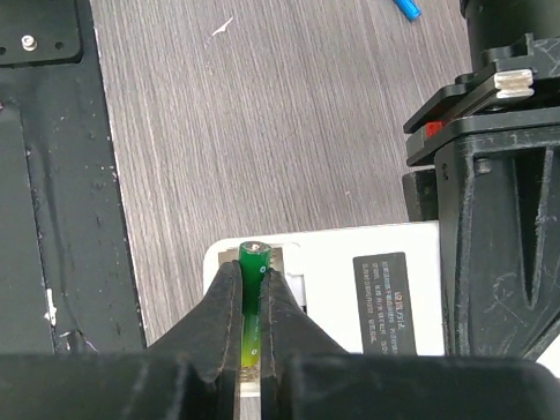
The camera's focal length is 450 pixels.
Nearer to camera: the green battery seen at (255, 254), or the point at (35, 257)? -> the green battery seen at (255, 254)
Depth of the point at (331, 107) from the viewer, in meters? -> 0.377 meters
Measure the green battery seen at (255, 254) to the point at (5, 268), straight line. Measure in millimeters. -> 255 millimeters
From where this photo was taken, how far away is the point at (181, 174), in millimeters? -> 342 millimeters
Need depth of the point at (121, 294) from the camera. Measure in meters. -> 0.318 meters
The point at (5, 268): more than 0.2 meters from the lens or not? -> yes
